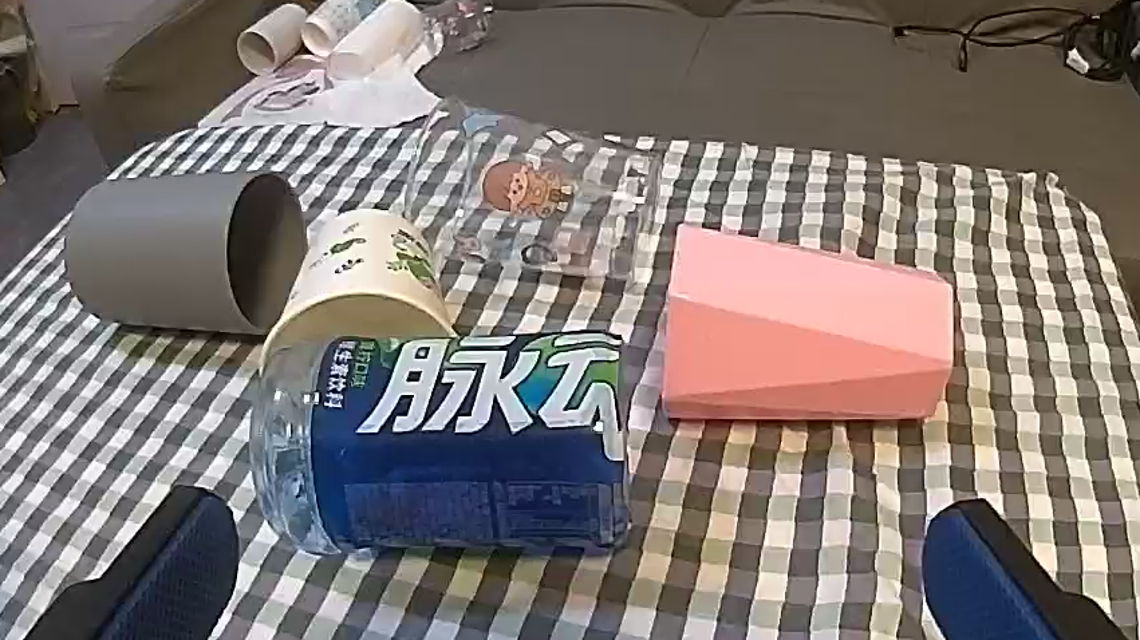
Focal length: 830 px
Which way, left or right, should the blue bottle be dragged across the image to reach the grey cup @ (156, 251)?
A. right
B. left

B.

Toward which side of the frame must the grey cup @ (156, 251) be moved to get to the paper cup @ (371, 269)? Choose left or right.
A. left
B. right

B.

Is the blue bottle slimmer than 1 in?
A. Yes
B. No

B.

